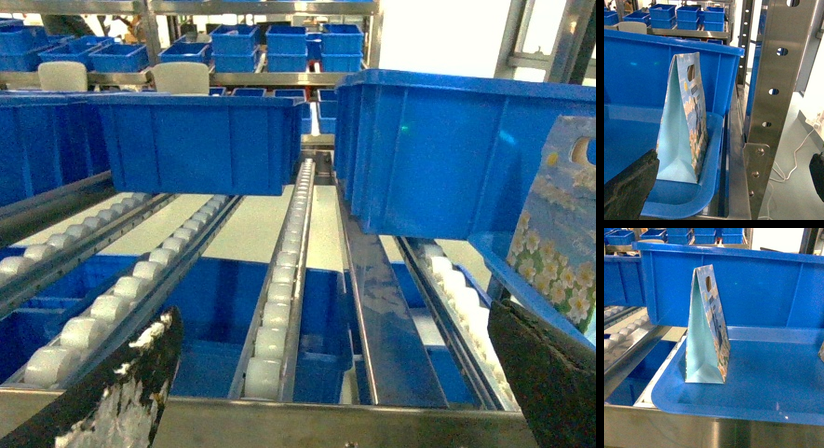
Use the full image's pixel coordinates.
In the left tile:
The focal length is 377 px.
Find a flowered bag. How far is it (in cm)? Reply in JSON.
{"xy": [559, 244], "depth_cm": 28.4}
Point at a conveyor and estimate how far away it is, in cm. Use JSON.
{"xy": [279, 309], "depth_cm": 32.1}
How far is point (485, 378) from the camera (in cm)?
25.4
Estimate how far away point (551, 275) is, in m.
0.29
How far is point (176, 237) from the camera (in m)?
0.47
